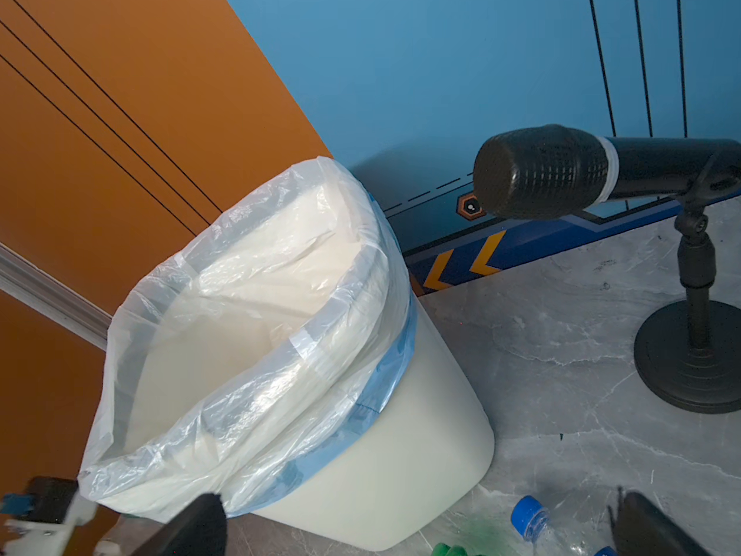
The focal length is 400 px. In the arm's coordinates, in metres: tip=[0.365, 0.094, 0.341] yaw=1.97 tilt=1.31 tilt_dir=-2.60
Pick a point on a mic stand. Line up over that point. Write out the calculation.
Mic stand: pixel (704, 366)
Where the gripper would land: below the picture
Gap right in the picture ≈ 0.143 m
Gap up in the picture ≈ 0.185 m
Picture right, in the arm's axes = (cos(yaw), sin(yaw)) = (cos(1.97), sin(1.97)) = (-0.389, 0.921)
Picture up, in the arm's axes = (-sin(yaw), cos(yaw)) = (-0.921, -0.389)
Move = gap right · picture right + gap up · picture up = 0.143 · (-0.389, 0.921) + 0.185 · (-0.921, -0.389) = (-0.226, 0.060) m
Target = tip + move = (0.365, 0.094) + (-0.226, 0.060) = (0.139, 0.154) m
Distance to move = √((-0.226)² + 0.060²) = 0.234 m
Already lined up (within 0.02 m)? 0.234 ≥ 0.02, so no
